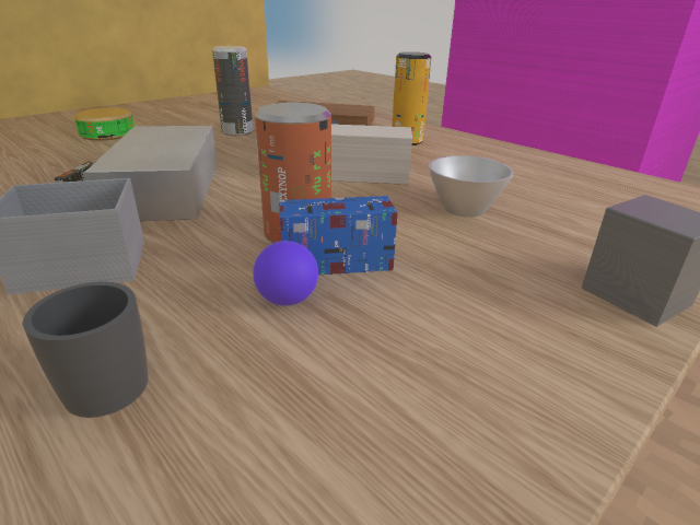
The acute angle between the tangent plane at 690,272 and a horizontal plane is 90 degrees.
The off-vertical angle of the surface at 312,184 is 0 degrees.
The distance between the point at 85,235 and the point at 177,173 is 13.2cm.
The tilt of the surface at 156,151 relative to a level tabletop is 0 degrees.
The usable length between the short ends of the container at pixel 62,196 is 8.9cm.
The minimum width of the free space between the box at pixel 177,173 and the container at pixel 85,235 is 4.8cm.
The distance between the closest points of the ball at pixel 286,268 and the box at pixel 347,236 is 1.0cm.
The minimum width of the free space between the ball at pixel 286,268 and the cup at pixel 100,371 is 8.6cm.
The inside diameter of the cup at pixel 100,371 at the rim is 4.7cm.
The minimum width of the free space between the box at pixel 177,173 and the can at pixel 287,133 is 8.0cm.
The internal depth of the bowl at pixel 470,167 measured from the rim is 4.5cm.
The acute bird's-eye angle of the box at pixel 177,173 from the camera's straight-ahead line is 8 degrees.
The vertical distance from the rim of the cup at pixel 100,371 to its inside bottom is 5.5cm.
